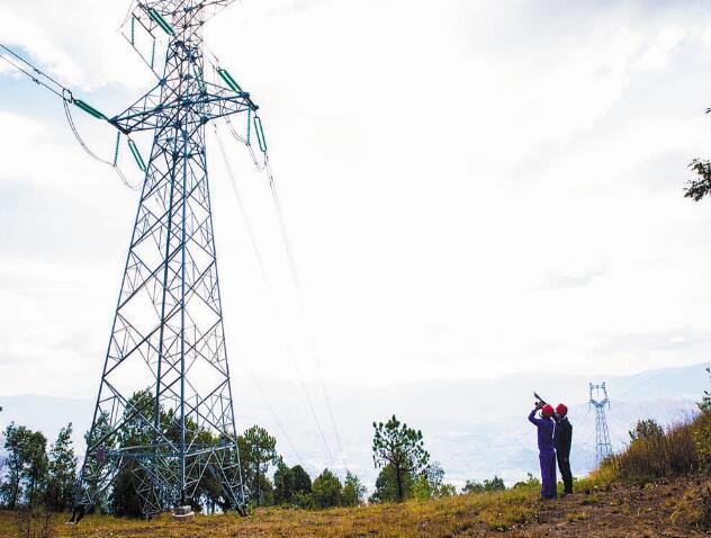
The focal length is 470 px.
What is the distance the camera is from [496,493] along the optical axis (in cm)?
1733

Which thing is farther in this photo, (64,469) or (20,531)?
(64,469)

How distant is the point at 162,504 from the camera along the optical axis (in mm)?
21406

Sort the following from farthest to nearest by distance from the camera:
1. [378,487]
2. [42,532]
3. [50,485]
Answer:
1. [378,487]
2. [50,485]
3. [42,532]

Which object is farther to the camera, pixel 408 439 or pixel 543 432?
pixel 408 439

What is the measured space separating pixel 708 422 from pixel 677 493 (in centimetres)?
229

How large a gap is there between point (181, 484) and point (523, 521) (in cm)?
1332

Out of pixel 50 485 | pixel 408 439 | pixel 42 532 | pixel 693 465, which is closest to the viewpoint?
pixel 42 532

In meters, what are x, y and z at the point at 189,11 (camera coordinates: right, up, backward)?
(-8.44, 13.07, -23.89)

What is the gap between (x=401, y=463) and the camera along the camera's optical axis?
35.9 metres

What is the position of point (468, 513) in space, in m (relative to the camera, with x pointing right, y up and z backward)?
(3.26, -7.06, -13.56)

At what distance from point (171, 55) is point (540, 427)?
2339 centimetres

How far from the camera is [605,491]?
13562 millimetres

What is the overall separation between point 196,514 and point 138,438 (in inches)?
1091

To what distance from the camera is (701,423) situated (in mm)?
13547

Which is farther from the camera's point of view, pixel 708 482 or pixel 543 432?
pixel 543 432

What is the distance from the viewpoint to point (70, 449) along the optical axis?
5241 centimetres

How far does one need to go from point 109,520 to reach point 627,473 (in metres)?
20.5

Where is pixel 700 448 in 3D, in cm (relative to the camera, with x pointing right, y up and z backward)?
(919, -478, -1252)

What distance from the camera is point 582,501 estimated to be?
498 inches

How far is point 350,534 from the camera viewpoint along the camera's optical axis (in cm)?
1223

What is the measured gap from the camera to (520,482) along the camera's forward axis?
21672 mm

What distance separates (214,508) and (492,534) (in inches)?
1944
